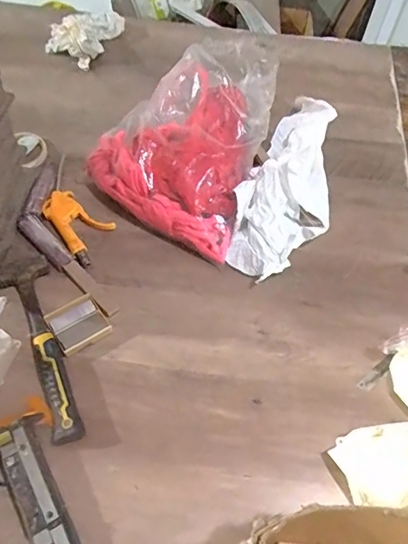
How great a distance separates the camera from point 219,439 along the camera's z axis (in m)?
0.56

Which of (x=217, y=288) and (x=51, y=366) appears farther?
(x=217, y=288)

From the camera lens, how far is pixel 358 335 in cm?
64.0

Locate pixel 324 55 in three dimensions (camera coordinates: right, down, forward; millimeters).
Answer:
(271, -489, 1033)

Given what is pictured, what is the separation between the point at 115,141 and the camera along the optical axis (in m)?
0.73

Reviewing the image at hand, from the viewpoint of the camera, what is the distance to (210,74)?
0.77 meters

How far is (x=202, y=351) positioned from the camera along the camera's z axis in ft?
2.04

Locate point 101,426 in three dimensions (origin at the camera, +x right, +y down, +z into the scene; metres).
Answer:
(-0.128, 0.192, 0.563)

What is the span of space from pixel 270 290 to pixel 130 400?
0.838ft

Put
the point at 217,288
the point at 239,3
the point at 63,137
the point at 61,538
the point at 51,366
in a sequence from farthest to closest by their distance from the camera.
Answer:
the point at 239,3 → the point at 63,137 → the point at 217,288 → the point at 51,366 → the point at 61,538

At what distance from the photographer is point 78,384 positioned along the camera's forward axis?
0.59 m

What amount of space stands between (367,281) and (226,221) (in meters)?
0.23

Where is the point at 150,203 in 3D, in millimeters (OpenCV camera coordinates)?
(-82, -104, 696)

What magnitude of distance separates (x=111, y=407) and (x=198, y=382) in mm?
117

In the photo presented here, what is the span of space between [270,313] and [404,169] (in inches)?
15.55

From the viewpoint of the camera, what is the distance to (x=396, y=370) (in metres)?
0.59

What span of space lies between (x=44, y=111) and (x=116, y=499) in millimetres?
680

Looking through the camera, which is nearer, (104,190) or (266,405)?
(266,405)

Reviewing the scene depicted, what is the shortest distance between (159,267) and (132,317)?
9.6 centimetres

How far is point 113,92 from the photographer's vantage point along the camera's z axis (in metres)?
0.91

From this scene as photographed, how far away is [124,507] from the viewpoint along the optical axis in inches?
20.19

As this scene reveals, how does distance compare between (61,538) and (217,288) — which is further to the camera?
(217,288)

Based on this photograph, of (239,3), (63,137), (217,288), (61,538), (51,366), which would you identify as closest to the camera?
(61,538)
